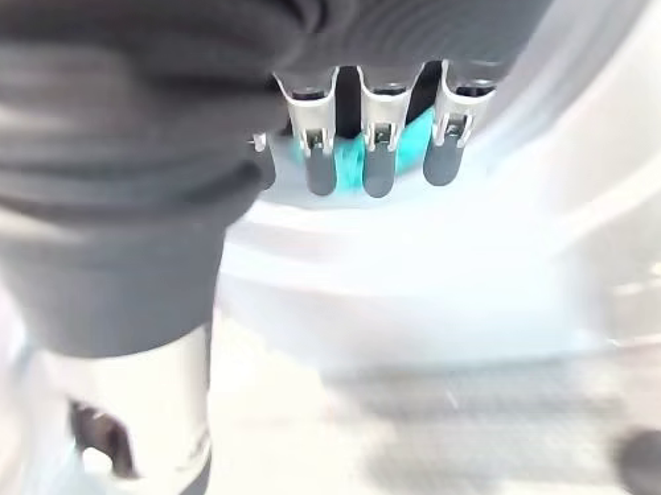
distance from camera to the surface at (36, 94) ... 4.1 cm
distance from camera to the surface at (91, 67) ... 4.1 cm
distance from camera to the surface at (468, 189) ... 28.7 cm
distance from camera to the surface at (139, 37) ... 4.4 cm
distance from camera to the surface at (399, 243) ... 33.1 cm
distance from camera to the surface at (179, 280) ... 5.5 cm
